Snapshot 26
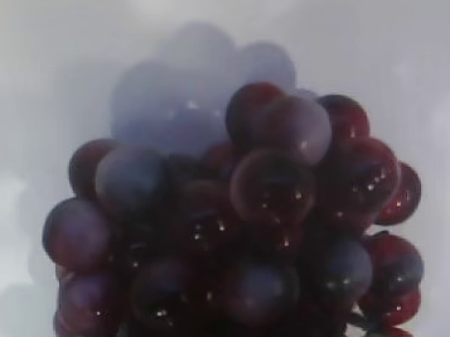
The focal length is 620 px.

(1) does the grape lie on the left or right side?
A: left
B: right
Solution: A
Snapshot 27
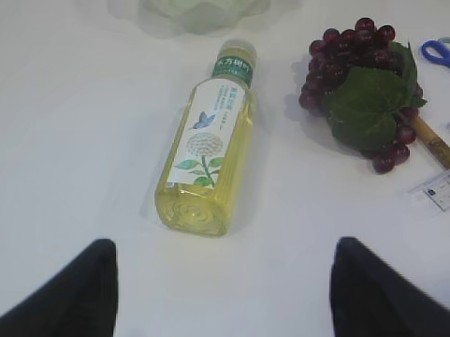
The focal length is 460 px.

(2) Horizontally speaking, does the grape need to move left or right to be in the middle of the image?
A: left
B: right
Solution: A
